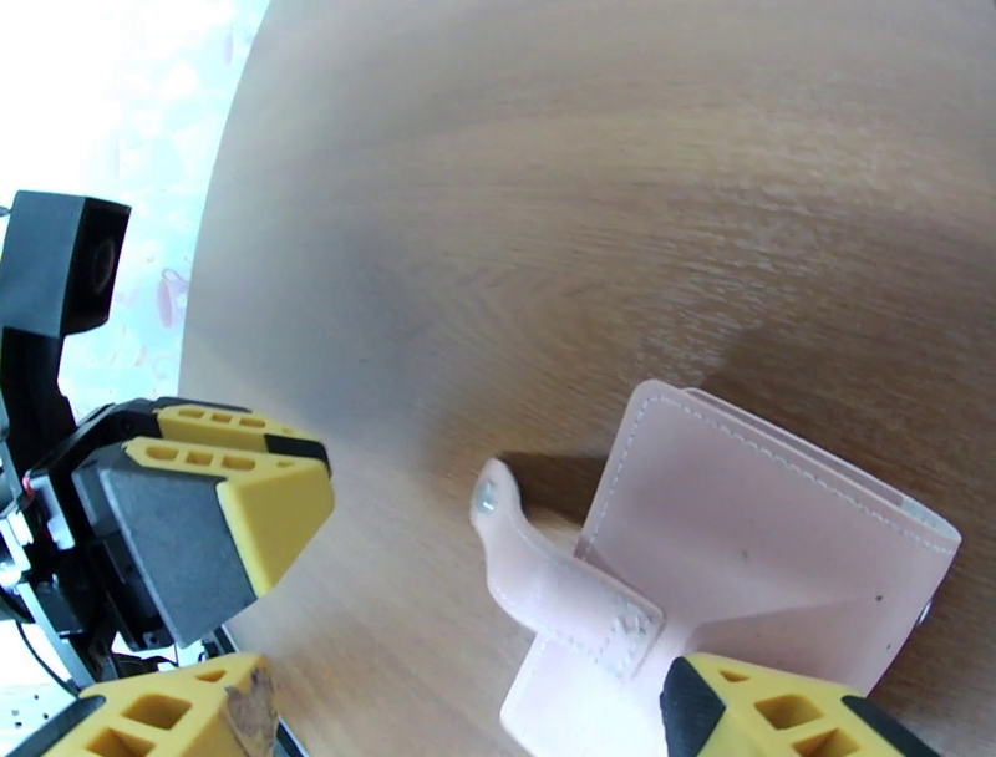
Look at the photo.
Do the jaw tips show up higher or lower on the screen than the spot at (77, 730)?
Higher.
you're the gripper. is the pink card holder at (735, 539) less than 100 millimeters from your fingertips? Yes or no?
Yes.
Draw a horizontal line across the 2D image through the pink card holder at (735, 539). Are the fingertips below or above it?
Below.
